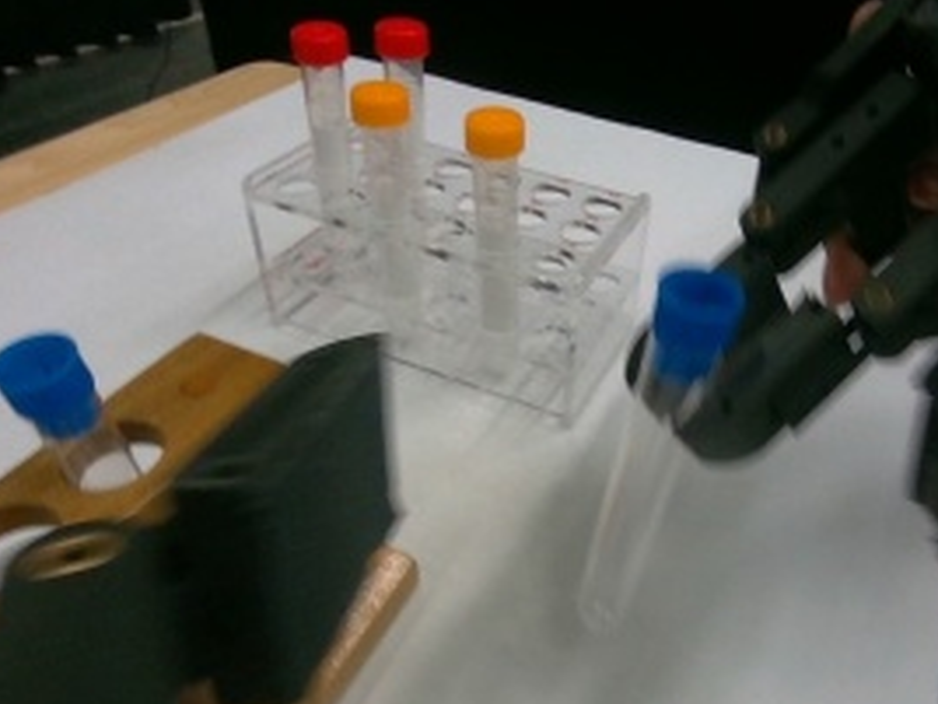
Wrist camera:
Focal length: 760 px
If the blue cap at 40,376 were pushed to the right in the image, would it end up nearer the photo's centre?
Answer: Yes
Suppose the robot is aiming for the blue cap at 40,376 but is positioned above the blue-capped test tube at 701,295 by mistake. To fix this, should it move left or right?
Answer: Left
